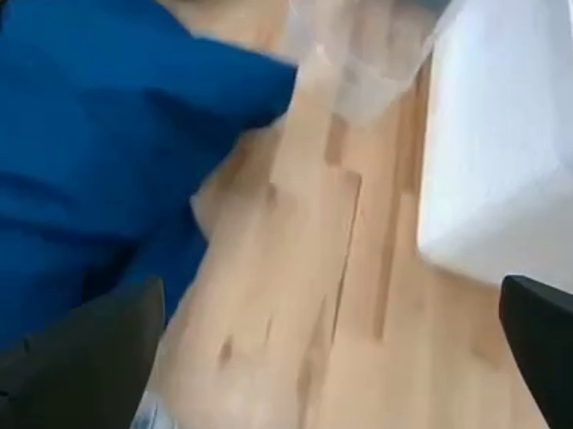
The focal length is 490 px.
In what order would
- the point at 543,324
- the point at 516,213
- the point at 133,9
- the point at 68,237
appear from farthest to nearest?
the point at 133,9 > the point at 516,213 > the point at 68,237 > the point at 543,324

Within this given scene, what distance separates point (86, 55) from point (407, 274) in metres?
0.328

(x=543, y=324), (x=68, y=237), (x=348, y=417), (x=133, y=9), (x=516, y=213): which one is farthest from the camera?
(x=133, y=9)

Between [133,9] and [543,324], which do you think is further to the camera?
[133,9]

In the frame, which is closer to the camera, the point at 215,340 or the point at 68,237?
the point at 68,237

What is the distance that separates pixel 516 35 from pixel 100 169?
0.338 meters

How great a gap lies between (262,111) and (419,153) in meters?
0.198

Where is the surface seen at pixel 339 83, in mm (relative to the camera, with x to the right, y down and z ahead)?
(52, -129, 480)

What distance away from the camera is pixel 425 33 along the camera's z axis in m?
0.595

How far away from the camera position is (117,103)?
0.339 meters

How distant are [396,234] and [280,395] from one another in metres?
0.186

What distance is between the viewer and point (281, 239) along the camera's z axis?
0.430 metres

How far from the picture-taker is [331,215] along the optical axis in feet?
1.492

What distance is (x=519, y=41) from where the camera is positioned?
38.3cm

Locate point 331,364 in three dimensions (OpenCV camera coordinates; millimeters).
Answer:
(37, 123, 400)

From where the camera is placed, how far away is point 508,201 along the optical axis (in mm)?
341

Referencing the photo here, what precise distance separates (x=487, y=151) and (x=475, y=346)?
18.2cm

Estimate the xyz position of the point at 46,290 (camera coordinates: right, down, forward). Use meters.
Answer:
(-0.148, 0.047, 0.302)

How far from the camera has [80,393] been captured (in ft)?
0.242

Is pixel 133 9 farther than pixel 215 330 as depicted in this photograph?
Yes

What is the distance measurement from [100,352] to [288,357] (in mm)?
328

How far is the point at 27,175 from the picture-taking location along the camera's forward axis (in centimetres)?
30.0

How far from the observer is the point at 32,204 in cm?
29.8
